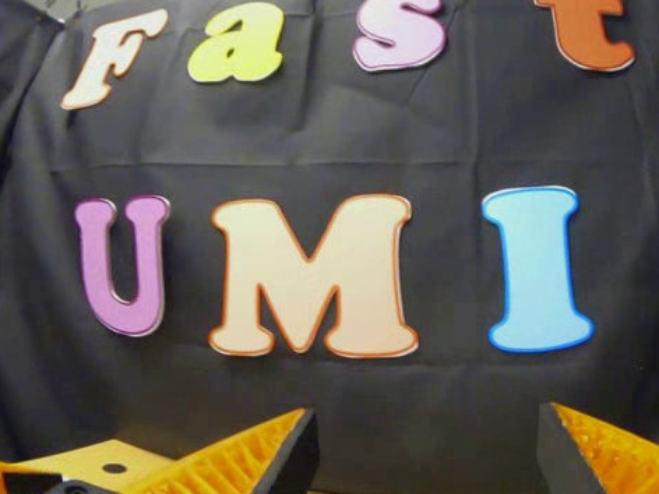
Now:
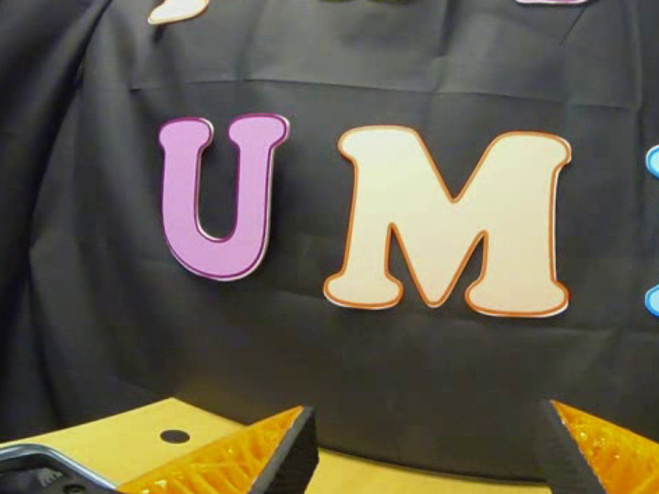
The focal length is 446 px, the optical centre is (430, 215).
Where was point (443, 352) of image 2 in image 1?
[317, 391]
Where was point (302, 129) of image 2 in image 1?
[183, 205]
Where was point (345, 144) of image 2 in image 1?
[218, 218]
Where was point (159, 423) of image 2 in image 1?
[102, 458]
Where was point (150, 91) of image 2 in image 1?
[65, 173]
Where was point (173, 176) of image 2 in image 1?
[89, 249]
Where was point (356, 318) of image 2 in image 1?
[240, 365]
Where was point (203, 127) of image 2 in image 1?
[107, 207]
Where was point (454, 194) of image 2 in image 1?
[308, 255]
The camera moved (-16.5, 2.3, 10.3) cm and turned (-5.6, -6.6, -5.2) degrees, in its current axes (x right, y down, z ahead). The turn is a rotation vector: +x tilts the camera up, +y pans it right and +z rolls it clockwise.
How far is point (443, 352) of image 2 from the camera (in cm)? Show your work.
Match in image 1: (317, 391)
Lens distortion: too large to triangulate
Depth by eye ≈ 66.4 cm
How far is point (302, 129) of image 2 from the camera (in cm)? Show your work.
Match in image 1: (183, 205)
Lens distortion: too large to triangulate
Depth by eye ≈ 72.3 cm
